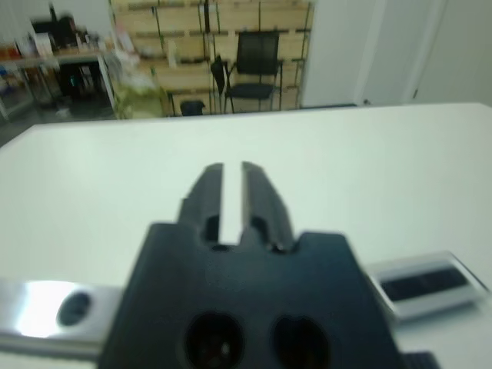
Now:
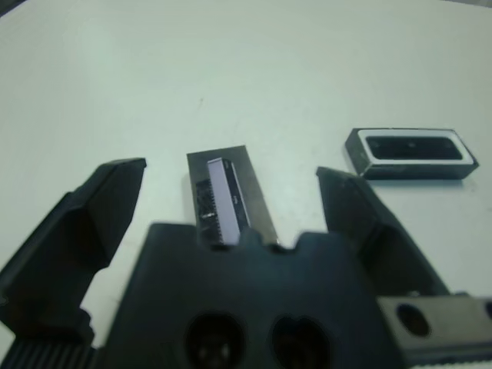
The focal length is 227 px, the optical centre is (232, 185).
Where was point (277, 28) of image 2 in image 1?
[257, 158]
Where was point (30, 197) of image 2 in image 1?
out of view
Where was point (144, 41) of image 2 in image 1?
[137, 184]
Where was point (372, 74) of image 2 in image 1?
[353, 196]
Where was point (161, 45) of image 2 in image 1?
[153, 187]
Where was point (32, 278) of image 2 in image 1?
on the gripper
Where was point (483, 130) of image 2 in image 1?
[474, 241]
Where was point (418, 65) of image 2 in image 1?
[388, 180]
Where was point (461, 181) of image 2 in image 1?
[479, 309]
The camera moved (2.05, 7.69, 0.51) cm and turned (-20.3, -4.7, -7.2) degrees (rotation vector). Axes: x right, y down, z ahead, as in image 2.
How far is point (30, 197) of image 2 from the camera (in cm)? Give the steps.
Match in image 1: out of view, so can't triangulate
Depth ≈ 19.8 cm
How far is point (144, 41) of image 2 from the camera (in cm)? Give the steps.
Match in image 1: (137, 184)
Lens distortion: small
Without the rotation = (137, 184) rotated by (20.3, 4.7, 7.2) degrees = (158, 90)
Shift in y = 90 - 41 = 49 px
Pixels from centre = 90 - 185 = -95 px
Depth = (focal length × move down - pixels from centre × move ahead) / shift = (227 × 7.69 - (-95) × 0.51) / 49 = (1745.63 - (-48.45)) / 49 = 1794.08 / 49 = 36.6 cm
